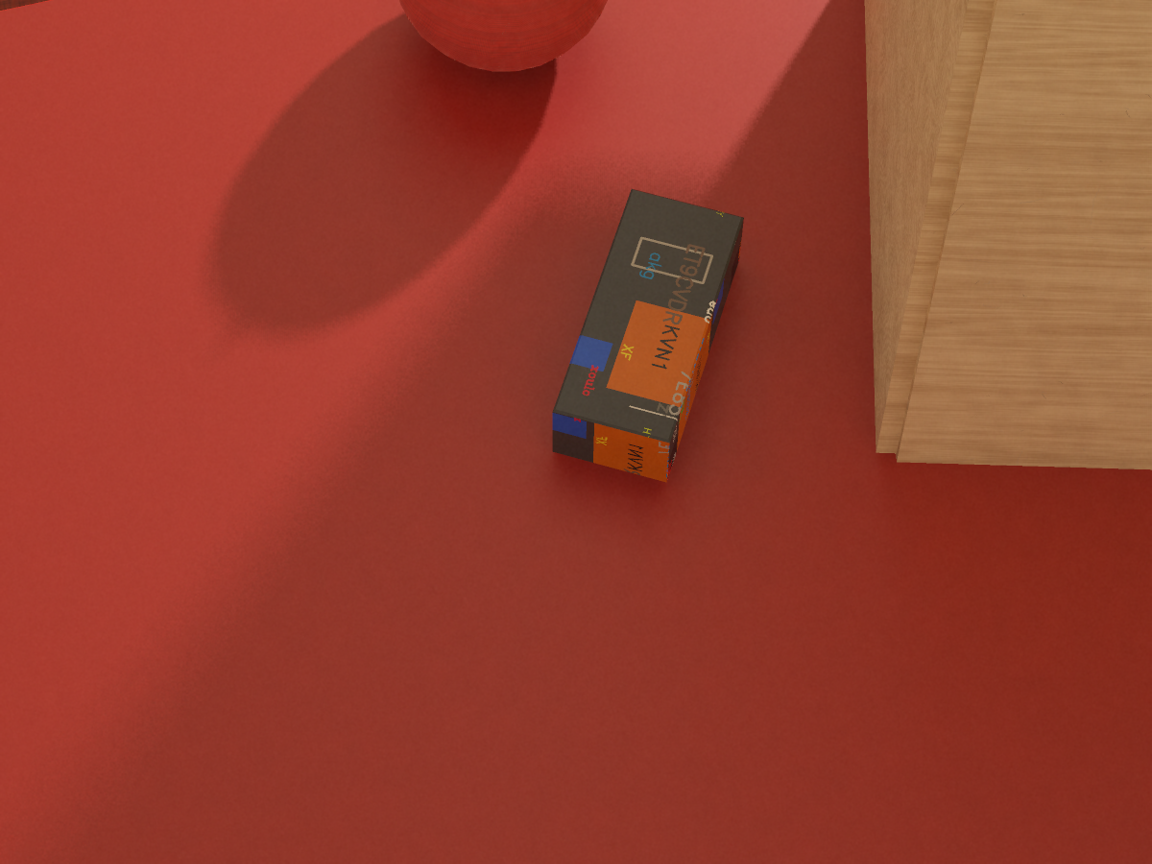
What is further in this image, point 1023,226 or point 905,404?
point 905,404

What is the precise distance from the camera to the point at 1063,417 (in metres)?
1.002

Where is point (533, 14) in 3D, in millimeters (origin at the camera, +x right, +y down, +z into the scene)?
(-15, -151, 1062)

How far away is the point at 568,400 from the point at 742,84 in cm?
17.2

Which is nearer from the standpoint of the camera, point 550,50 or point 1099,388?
point 1099,388

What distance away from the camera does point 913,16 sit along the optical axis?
954 millimetres

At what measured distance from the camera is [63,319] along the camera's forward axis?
105.9cm

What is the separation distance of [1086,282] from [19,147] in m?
0.410

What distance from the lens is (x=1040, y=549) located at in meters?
1.017

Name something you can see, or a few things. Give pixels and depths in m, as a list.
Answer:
- box (647,335): 1.023 m

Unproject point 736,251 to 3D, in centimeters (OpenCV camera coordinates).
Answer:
(5.8, -6.5, 105.5)

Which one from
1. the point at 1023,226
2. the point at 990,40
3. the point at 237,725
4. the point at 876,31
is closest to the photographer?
the point at 990,40

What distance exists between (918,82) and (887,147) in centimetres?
9.4

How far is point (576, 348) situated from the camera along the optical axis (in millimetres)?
1020

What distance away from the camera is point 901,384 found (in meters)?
0.993

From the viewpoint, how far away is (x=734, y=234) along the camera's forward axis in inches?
41.10

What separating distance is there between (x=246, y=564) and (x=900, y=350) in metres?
0.236

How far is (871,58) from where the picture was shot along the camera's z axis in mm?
1099
